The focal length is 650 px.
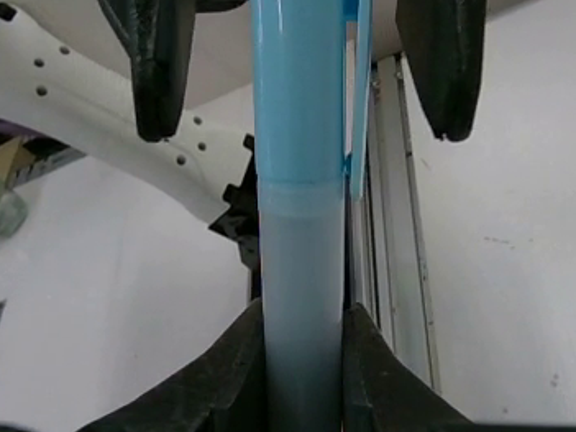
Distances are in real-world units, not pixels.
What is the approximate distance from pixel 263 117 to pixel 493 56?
59.2 centimetres

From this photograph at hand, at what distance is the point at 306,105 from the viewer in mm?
97

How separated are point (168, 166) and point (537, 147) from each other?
0.313 metres

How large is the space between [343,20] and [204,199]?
388mm

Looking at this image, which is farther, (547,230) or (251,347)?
(547,230)

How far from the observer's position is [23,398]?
727 mm

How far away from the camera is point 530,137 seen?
0.557 m

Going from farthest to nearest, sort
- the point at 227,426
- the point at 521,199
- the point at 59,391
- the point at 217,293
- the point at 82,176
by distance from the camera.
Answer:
the point at 82,176 > the point at 59,391 > the point at 217,293 > the point at 521,199 > the point at 227,426

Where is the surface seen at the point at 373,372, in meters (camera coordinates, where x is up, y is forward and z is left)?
(-0.024, 0.098, -0.013)

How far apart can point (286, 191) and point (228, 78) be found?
0.732 meters

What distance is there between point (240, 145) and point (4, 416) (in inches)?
18.07

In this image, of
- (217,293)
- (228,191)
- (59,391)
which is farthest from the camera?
(59,391)

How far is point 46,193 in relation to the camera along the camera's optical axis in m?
0.946

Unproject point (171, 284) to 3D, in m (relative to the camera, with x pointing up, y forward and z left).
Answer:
(-0.074, 0.697, 0.123)

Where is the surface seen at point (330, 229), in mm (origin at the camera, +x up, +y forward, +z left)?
(-2, 105, -7)

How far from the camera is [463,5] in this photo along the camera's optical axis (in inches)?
4.25

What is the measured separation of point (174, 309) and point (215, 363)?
23.04 inches

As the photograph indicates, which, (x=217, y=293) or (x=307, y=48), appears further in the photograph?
(x=217, y=293)

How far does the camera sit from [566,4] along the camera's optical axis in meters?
0.619

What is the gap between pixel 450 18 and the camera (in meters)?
0.108

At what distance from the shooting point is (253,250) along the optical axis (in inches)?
20.15

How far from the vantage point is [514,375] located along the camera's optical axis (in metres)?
0.452

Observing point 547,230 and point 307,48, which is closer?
point 307,48
